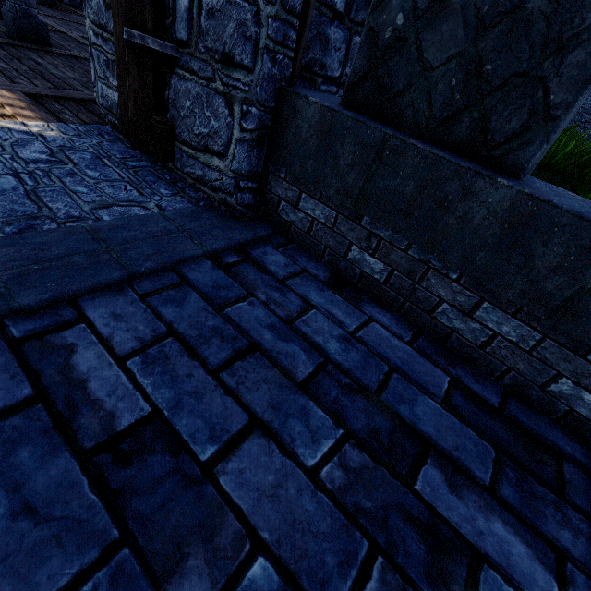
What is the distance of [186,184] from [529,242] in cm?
270

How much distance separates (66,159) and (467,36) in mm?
3087

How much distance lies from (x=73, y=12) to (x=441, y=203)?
17.5m

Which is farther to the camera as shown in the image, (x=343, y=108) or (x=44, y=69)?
(x=44, y=69)

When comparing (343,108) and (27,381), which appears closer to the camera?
(27,381)

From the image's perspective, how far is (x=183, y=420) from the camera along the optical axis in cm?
122

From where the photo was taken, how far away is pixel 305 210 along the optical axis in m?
2.44

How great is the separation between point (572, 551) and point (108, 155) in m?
4.15

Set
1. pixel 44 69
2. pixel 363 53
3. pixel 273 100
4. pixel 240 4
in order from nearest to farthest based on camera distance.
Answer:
1. pixel 240 4
2. pixel 363 53
3. pixel 273 100
4. pixel 44 69

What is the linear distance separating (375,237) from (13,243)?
2.21 meters

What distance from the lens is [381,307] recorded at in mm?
2240

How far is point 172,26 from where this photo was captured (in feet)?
7.25

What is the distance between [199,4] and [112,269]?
188cm

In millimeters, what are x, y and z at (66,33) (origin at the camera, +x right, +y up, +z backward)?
(-5842, 6665, -7523)

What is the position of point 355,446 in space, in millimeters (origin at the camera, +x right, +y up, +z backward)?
(273, -692, -1354)

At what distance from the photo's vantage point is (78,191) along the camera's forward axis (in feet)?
7.30

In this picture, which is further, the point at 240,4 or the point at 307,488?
the point at 240,4

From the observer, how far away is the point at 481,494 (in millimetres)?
1347

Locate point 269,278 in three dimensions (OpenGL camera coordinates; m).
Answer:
(-0.19, 0.12, -2.15)

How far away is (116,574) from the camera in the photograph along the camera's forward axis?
0.85 meters

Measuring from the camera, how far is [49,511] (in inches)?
35.7

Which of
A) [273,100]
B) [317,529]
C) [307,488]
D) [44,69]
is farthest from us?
[44,69]

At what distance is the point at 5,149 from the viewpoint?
7.86ft
